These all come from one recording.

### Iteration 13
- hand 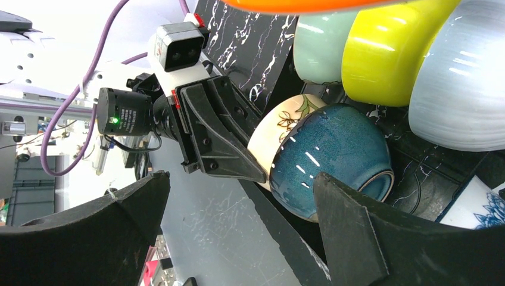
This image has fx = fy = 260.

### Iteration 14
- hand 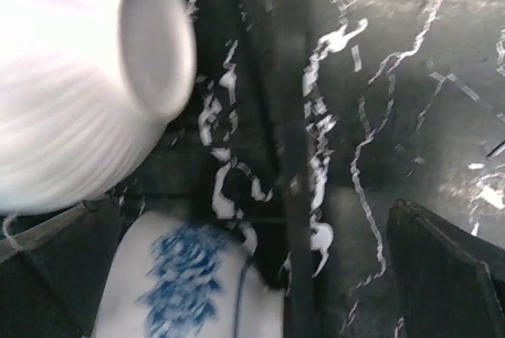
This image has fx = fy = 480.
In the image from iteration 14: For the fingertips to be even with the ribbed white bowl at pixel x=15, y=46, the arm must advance 2.4 centimetres.
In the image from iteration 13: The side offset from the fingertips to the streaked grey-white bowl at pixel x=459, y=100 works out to 12.4 centimetres right.
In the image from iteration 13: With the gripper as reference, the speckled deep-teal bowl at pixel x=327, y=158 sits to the right.
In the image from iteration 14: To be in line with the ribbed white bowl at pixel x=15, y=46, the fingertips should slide 6.3 centimetres left.
